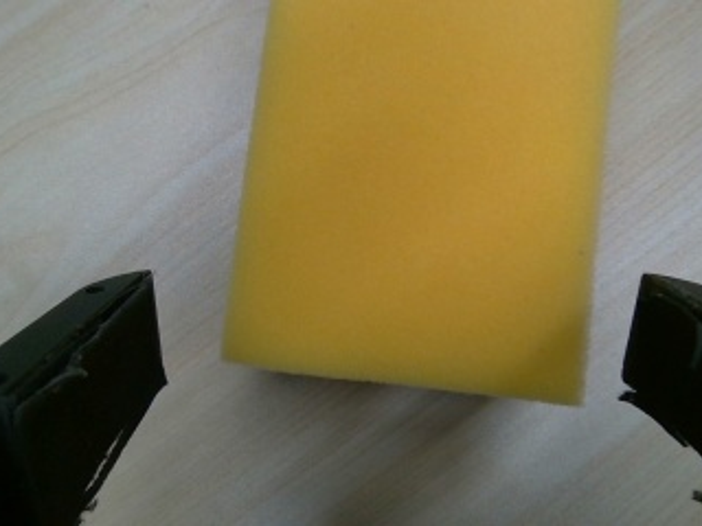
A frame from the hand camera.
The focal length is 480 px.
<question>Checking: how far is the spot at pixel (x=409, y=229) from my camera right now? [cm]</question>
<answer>9</answer>
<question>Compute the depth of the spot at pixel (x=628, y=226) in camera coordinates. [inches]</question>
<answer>5</answer>
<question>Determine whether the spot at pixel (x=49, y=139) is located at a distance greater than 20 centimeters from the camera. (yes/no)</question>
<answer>No.</answer>
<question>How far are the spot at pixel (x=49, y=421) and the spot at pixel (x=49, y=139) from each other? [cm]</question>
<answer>10</answer>
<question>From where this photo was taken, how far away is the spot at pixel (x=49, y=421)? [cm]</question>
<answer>6</answer>
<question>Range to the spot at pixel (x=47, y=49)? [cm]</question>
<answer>13</answer>
